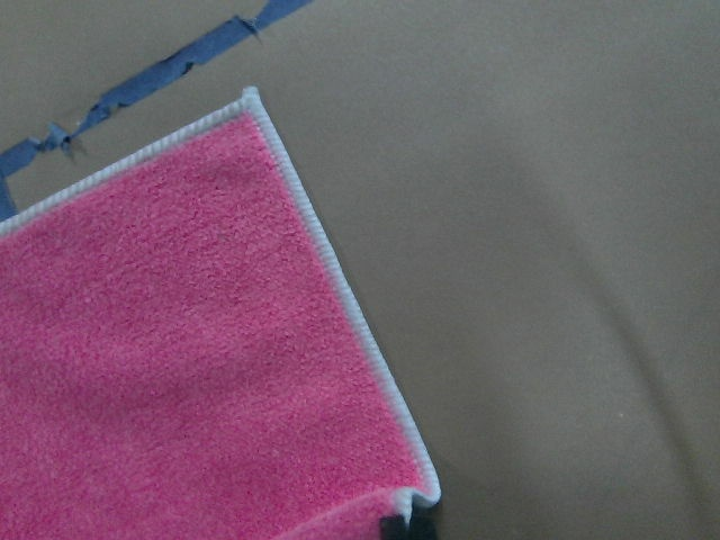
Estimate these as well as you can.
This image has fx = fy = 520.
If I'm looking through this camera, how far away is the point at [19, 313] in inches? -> 8.7 inches
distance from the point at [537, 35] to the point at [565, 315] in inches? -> 4.2 inches
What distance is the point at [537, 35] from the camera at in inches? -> 7.7 inches
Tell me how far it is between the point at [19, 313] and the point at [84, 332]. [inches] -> 1.2 inches
